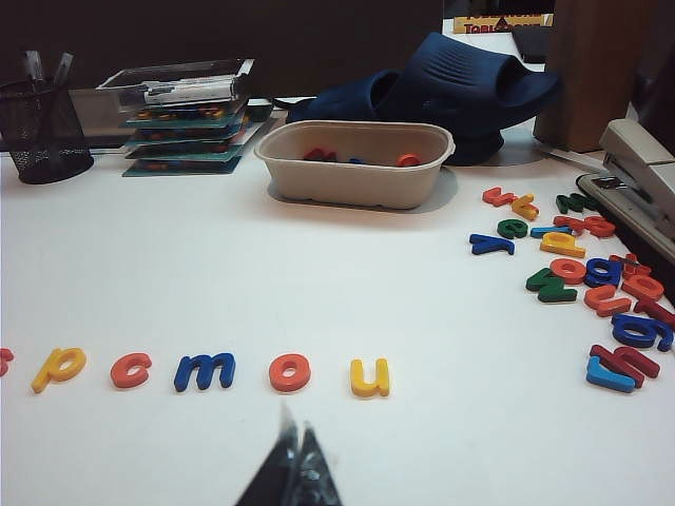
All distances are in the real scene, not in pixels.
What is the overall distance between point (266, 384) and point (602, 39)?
1.449 feet

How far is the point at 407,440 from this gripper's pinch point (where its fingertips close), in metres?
0.164

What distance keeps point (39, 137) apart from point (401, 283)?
44.5cm

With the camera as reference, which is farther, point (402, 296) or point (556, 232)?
point (556, 232)

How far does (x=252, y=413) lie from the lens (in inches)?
10.35

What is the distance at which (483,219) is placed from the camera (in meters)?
0.419

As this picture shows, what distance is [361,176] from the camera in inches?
16.60

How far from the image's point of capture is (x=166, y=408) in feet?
0.886

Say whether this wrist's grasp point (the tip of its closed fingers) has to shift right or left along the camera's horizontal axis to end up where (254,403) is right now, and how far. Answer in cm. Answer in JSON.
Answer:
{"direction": "left", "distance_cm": 4.1}

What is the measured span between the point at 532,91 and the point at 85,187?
483 millimetres

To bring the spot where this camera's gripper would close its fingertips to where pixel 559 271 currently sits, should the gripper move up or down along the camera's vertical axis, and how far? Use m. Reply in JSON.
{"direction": "up", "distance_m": 0.023}

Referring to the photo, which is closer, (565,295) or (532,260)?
(565,295)

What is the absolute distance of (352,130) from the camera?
1.670 feet

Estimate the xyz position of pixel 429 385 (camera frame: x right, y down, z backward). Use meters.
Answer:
(0.049, 0.076, -0.271)

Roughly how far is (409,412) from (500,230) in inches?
7.76

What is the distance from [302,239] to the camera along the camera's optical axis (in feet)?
1.350

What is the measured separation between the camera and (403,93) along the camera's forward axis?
50.3 cm

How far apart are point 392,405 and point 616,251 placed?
0.745 ft

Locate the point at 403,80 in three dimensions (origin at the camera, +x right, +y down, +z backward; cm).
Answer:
(6.2, -17.7, -49.9)

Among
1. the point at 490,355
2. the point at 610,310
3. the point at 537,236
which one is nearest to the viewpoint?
the point at 490,355

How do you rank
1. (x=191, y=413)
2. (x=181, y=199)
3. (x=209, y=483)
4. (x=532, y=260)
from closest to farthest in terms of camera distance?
1. (x=209, y=483)
2. (x=191, y=413)
3. (x=532, y=260)
4. (x=181, y=199)

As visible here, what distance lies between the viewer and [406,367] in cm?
28.4

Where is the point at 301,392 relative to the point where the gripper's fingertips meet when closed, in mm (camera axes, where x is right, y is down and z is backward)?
(-15, 43, -177)

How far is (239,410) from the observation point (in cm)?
26.5

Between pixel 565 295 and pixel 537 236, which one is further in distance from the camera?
pixel 537 236

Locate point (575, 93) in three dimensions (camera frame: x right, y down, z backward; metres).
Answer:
(0.235, -0.160, -0.489)

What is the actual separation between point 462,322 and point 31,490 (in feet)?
0.832
